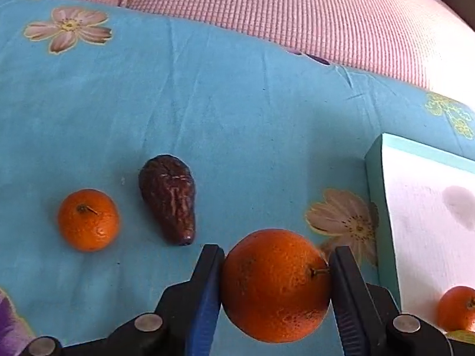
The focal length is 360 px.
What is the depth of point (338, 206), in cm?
26.9
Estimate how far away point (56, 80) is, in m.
0.25
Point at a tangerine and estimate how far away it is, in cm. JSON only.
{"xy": [274, 274], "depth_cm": 10.4}
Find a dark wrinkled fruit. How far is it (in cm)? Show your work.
Position in the image: (166, 184)
Edges: (167, 155), (167, 240)
Size in the image = 240 − 155 = 85 px
True size ≈ 5.1 cm
Depth = focal length × true size / size in the image = 360 × 5.1 / 85 = 21.6 cm
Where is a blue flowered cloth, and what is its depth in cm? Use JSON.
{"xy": [140, 88], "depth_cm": 27.4}
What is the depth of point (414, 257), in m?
0.25
